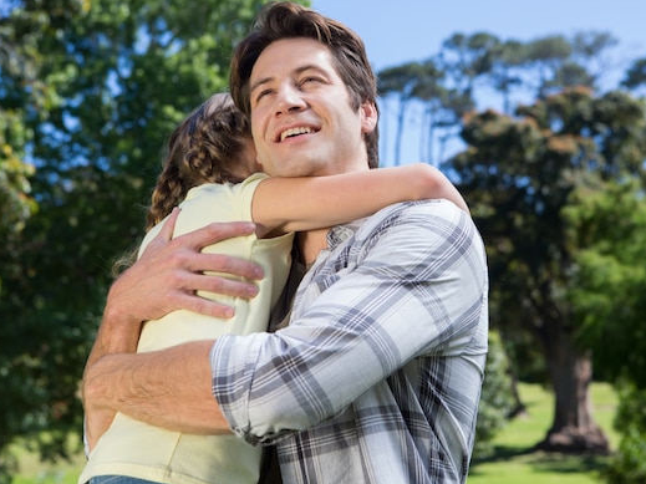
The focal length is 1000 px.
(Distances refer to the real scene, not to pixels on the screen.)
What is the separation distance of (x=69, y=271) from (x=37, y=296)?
0.95 meters

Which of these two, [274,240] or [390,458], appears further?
[274,240]

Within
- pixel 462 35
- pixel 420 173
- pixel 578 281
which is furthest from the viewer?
pixel 462 35

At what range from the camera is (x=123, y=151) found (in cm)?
2051

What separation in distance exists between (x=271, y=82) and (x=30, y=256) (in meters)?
17.5

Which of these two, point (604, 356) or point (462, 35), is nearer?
point (604, 356)

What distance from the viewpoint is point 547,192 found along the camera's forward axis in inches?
1153

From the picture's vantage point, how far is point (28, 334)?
61.6 feet

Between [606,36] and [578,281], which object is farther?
[606,36]

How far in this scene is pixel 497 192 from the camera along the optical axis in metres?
30.0

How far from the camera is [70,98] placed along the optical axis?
2099 centimetres

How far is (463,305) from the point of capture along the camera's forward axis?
1.79 m

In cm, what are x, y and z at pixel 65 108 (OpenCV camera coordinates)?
(-542, -280, 2090)

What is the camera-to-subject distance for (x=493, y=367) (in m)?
27.5

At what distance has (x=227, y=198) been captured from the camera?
2195 mm

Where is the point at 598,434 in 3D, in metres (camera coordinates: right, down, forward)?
(8.28, 5.81, 30.15)

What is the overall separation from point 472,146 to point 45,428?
1646cm

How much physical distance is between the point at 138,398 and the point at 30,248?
59.0 ft

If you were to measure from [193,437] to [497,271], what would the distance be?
93.5 ft

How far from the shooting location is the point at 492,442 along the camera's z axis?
103 ft

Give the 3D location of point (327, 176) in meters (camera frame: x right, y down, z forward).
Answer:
(0.01, -0.14, 2.17)

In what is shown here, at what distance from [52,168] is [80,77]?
2169mm

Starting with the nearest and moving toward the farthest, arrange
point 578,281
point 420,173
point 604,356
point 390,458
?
point 390,458 → point 420,173 → point 604,356 → point 578,281
